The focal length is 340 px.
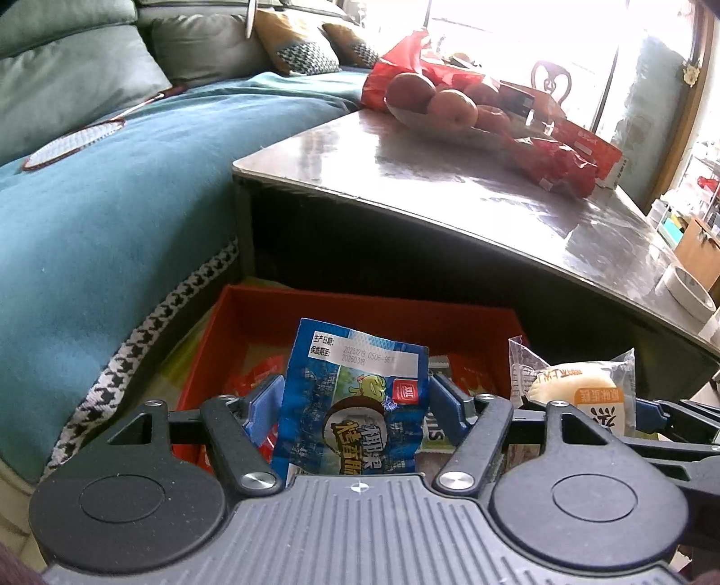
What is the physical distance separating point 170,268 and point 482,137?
0.45 metres

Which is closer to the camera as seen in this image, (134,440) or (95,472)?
(95,472)

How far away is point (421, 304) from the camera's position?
11.84 inches

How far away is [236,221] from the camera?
0.34 m

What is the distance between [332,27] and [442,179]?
1.62 meters

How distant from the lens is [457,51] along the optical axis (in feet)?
4.20

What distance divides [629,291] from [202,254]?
419 mm

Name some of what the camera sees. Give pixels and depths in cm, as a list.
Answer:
- teal-covered sofa (90, 203): 21.0 cm
- dark low table (450, 189): 32.7 cm
- red box (360, 315): 30.8 cm
- blue snack packet (356, 396): 13.2 cm

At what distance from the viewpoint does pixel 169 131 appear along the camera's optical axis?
1.214 feet

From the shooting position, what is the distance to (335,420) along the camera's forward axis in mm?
130

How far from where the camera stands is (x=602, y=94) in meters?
1.61

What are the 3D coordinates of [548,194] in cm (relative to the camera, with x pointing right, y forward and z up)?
(26.5, 39.7, 15.1)

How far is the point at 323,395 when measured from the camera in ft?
0.43

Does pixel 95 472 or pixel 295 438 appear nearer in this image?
pixel 95 472

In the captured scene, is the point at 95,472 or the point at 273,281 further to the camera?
the point at 273,281

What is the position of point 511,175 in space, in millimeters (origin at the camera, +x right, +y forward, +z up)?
(217, 416, 180)

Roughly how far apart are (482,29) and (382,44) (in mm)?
1937

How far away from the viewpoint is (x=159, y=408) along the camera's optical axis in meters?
0.09
